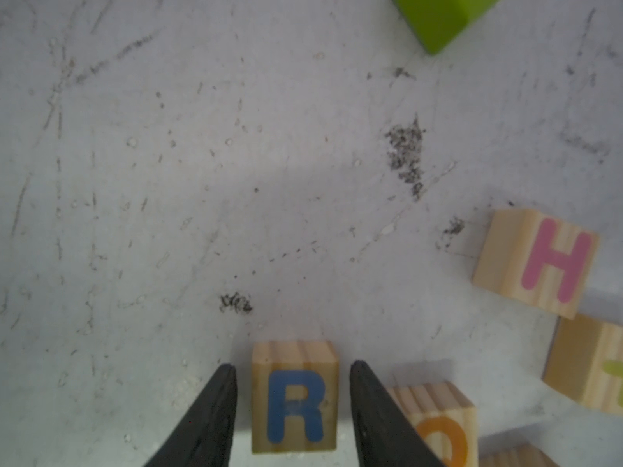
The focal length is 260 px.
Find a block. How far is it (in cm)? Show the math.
Location: (293, 367)
Endpoints: (252, 396), (337, 396)
Size in the image = 337 − 252 = 85 px
Real size ≈ 2.9 cm
Distance = focal length × real size / size in the image = 260 × 2.9 / 85 = 8.9 cm
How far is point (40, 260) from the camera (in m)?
0.095
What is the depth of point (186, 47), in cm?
9.5
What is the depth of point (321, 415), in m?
0.089
